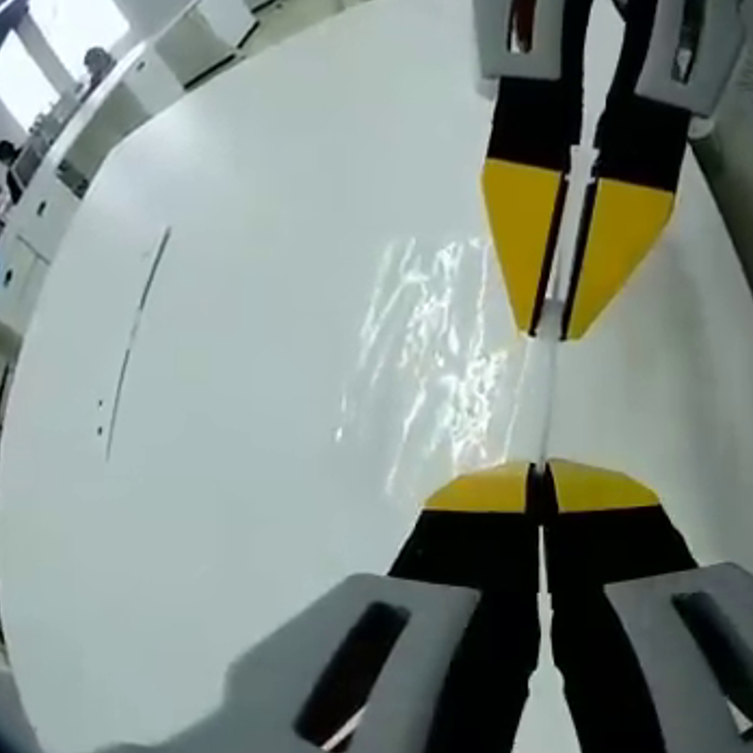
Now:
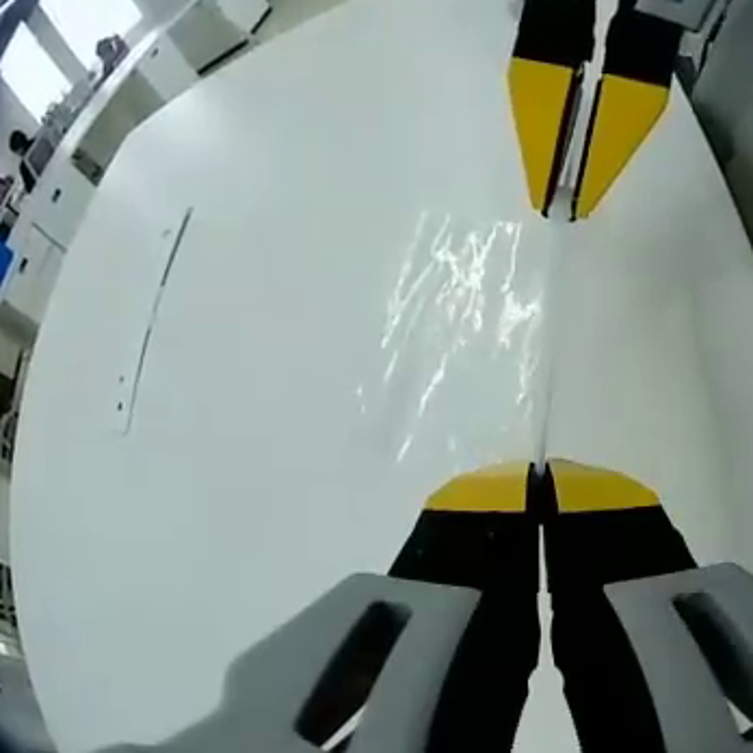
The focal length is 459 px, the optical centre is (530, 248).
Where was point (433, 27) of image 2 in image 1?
[417, 42]
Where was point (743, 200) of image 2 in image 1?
[731, 217]
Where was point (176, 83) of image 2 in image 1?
[162, 97]
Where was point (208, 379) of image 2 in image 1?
[189, 400]
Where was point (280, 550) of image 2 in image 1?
[263, 575]
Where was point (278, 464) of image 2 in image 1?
[260, 487]
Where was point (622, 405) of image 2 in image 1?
[610, 429]
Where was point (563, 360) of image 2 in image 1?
[549, 383]
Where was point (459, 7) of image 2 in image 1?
[444, 23]
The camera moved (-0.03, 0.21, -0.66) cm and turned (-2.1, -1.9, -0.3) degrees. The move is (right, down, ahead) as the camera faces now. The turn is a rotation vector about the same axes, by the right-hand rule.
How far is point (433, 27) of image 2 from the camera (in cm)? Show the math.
Same point in image 1: (417, 42)
Lens distortion: too large to triangulate
Depth by eye ≈ 52.3 cm
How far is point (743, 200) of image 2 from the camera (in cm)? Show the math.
Same point in image 1: (731, 217)
Lens distortion: too large to triangulate
Depth by eye ≈ 29.6 cm
